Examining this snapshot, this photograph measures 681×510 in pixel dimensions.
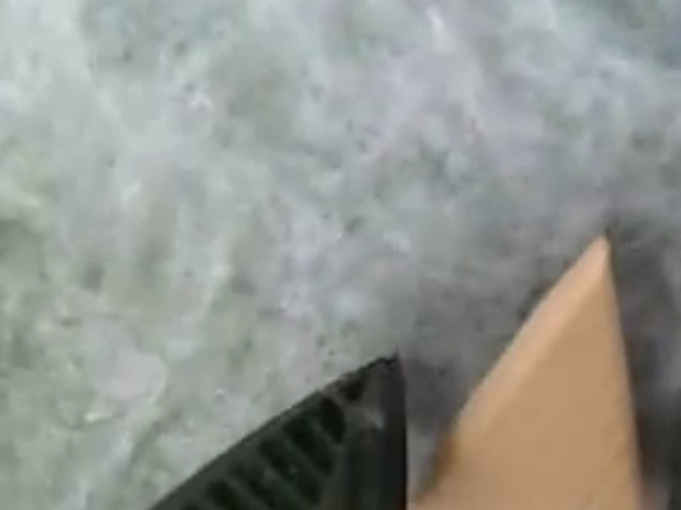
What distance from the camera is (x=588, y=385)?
0.11 meters

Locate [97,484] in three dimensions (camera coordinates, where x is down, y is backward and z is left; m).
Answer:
(0.027, -0.134, 0.028)

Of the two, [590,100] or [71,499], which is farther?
[71,499]

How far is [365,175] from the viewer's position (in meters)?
0.12

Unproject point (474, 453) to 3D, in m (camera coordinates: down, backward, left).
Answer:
(0.021, -0.116, -0.014)

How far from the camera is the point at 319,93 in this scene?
4.48 inches

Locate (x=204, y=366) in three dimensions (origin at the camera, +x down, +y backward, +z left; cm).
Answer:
(1.2, -12.7, 1.5)

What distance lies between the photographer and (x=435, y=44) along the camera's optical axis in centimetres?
11.0

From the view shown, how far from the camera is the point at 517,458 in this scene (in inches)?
4.50

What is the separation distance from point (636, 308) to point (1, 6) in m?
0.07

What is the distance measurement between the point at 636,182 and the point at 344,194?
0.101 feet

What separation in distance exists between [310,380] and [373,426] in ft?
0.06

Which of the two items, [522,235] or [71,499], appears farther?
[71,499]

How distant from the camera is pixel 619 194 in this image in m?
0.11

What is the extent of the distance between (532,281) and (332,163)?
25 mm

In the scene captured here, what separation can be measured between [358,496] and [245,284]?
27 mm

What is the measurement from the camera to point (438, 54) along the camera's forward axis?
110 millimetres

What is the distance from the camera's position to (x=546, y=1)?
0.348 feet

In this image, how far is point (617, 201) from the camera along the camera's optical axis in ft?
0.36
